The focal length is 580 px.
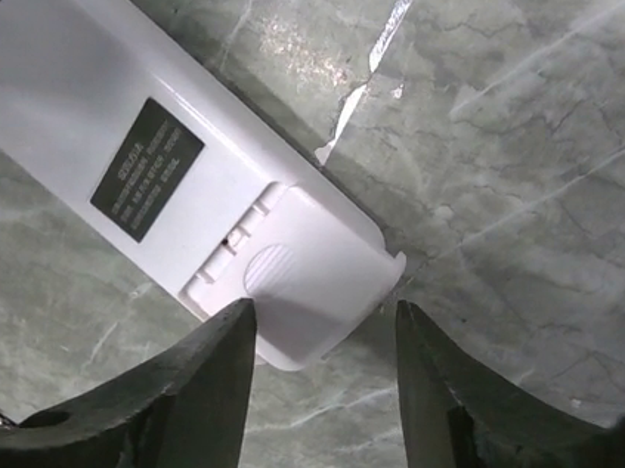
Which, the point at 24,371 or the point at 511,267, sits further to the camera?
the point at 24,371

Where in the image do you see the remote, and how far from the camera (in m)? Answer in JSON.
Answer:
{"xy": [82, 83], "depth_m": 0.141}

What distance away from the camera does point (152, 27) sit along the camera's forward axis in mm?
140

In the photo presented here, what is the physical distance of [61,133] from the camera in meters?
0.149

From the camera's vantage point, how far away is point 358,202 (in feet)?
0.494

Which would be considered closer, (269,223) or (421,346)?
(421,346)

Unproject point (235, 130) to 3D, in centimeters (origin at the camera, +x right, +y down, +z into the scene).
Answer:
(-1.7, -2.4, 13.4)

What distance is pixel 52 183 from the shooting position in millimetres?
157

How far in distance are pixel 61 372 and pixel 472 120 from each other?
0.172 metres

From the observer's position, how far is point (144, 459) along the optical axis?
7.3cm

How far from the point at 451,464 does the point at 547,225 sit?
81mm

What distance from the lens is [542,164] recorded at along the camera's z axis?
0.132m

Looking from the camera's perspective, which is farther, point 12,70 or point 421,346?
point 12,70

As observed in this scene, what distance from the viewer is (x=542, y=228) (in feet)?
0.451

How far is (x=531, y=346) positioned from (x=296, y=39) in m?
0.099

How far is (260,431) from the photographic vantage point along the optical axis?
196mm

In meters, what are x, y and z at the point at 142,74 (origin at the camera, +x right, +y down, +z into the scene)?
(-0.039, -0.036, 0.135)

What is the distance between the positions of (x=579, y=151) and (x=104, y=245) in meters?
0.139
